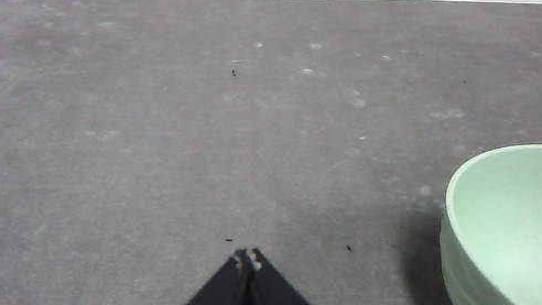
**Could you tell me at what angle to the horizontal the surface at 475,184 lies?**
71 degrees

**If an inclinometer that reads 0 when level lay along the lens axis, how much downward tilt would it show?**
32 degrees

